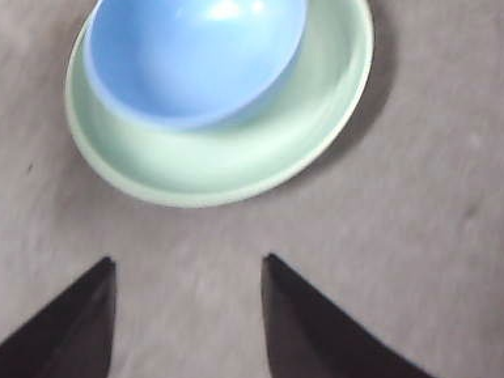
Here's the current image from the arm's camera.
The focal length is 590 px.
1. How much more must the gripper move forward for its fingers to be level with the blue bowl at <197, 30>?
Approx. 28.7 centimeters.
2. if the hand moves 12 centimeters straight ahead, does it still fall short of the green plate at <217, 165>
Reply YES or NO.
YES.
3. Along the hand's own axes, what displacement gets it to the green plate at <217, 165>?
Right by 1.9 centimeters, down by 7.5 centimeters and forward by 22.3 centimeters.
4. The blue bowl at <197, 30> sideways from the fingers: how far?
Right by 0.7 centimeters.
